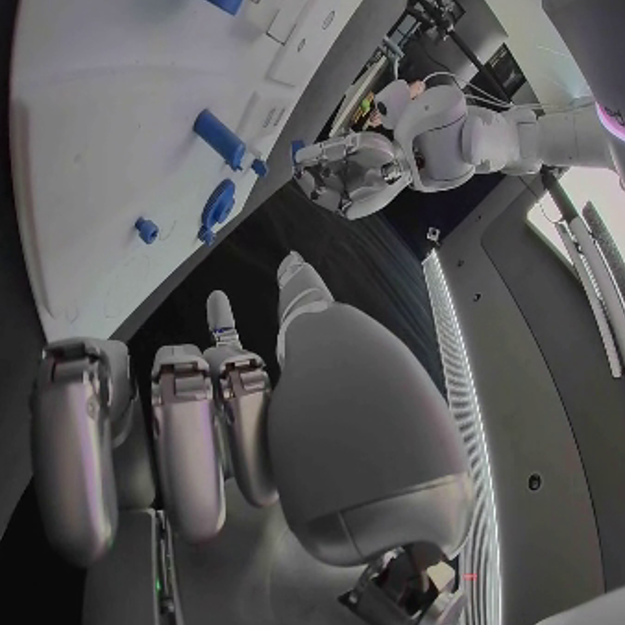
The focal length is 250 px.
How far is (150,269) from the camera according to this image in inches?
9.10

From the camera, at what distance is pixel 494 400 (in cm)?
140.5

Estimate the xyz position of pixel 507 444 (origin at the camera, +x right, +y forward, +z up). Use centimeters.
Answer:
(119.8, 117.0, -62.5)

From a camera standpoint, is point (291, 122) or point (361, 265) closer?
point (291, 122)

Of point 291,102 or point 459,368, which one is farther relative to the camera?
point 459,368

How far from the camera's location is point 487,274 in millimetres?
2007

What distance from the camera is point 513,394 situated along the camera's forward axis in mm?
1303

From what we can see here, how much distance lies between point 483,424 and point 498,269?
1180 millimetres

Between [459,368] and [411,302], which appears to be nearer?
[459,368]

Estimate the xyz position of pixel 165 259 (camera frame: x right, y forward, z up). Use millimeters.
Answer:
(-172, 259, 51)

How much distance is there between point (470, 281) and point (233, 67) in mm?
2576

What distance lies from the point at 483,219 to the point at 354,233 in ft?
5.71

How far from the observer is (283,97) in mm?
273

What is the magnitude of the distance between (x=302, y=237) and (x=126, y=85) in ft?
4.19

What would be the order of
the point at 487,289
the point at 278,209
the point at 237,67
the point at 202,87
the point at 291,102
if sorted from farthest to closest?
the point at 487,289, the point at 278,209, the point at 291,102, the point at 237,67, the point at 202,87

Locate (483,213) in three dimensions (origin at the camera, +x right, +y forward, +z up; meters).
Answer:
(1.989, 2.435, 0.920)

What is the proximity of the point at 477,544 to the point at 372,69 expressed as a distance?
7.760 feet

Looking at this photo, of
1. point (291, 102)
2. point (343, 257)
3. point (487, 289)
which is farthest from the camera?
point (487, 289)

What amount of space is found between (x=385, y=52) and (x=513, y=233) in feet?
5.68

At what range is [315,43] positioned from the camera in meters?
0.23

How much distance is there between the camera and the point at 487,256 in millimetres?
2118

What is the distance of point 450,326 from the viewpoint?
2124 millimetres

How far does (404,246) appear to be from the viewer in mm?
2799
